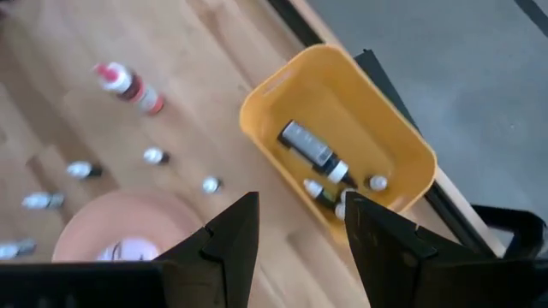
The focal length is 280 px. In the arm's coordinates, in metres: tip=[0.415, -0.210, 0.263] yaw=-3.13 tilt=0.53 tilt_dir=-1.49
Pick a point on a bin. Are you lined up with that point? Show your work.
Bin: at (402, 141)
Where the gripper would land: (294, 202)
Gap right in the image ≈ 0.129 m
Gap up in the image ≈ 0.073 m
Image right, in the arm's axes = (cos(yaw), sin(yaw)) = (cos(-3.13), sin(-3.13)) = (-1.000, -0.012)
Image up, in the arm's axes = (-sin(yaw), cos(yaw)) = (0.012, -1.000)
Move = gap right · image right + gap up · image up = 0.129 · (-1.000, -0.012) + 0.073 · (0.012, -1.000) = (-0.128, -0.075) m
Goal = tip + move = (0.415, -0.210) + (-0.128, -0.075) = (0.287, -0.285) m
Length of the move = √((-0.128)² + (-0.075)²) = 0.148 m
Lined up (within 0.02 m)? 0.148 ≥ 0.02, so no
